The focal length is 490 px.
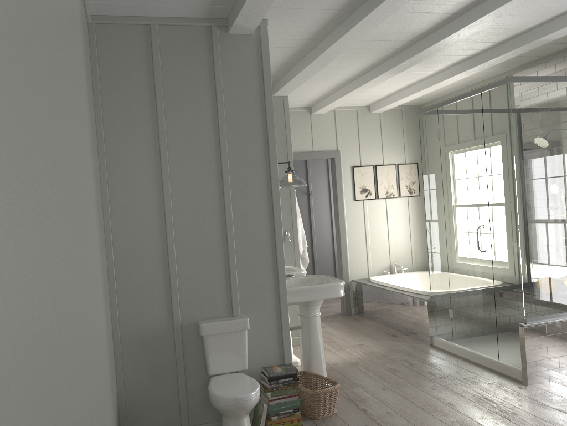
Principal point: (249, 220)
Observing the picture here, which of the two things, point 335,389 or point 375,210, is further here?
point 375,210

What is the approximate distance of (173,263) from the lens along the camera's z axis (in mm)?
3202

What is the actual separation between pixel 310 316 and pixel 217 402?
1.22 m

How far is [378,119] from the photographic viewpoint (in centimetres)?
666

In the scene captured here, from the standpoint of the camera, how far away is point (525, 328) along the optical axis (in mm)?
3731

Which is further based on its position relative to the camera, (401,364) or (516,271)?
(401,364)

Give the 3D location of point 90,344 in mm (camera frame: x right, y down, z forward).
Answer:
(-494, 385, 1521)

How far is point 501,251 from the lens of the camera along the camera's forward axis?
3.97 meters

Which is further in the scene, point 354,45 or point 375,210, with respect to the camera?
point 375,210

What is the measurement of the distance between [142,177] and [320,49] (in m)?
1.83

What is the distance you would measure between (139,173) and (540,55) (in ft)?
13.4

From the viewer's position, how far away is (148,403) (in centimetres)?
317

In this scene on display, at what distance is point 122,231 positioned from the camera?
313cm

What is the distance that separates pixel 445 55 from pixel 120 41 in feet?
9.83

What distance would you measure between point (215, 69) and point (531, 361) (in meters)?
3.20

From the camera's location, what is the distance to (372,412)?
11.4 feet

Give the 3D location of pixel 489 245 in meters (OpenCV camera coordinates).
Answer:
(2.01, 0.21, 4.09)

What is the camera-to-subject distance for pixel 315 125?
6.44 metres

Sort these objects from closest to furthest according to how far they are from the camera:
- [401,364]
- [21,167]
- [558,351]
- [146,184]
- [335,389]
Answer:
[21,167], [146,184], [335,389], [558,351], [401,364]

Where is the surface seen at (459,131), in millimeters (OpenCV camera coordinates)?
(1868, -787, 4339)

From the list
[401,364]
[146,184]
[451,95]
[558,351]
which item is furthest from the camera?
[451,95]

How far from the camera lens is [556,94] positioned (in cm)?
386

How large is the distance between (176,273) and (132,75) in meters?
1.31
